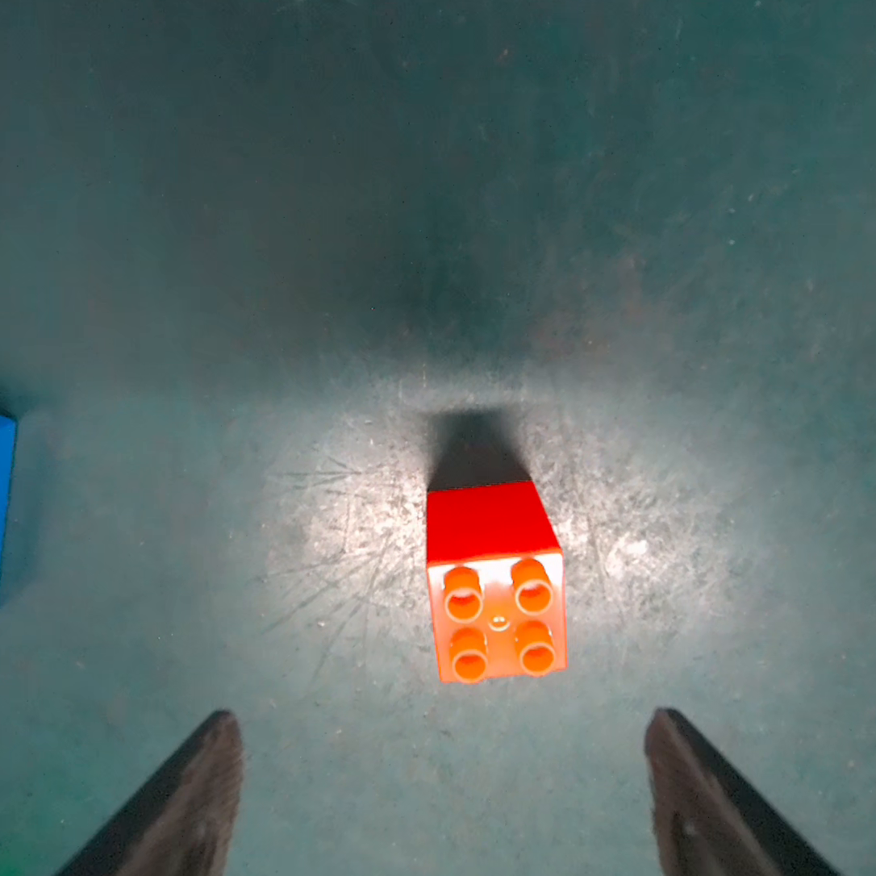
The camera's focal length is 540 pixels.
Query: In the camera image, which side of the hand is the red brick at x=493, y=593 on: right or left? Return JSON.
Result: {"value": "right"}
Query: Would the gripper's fingertips pass the red brick at x=493, y=593 on a forward move of 5 centimetres? Return JSON.
Result: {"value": true}
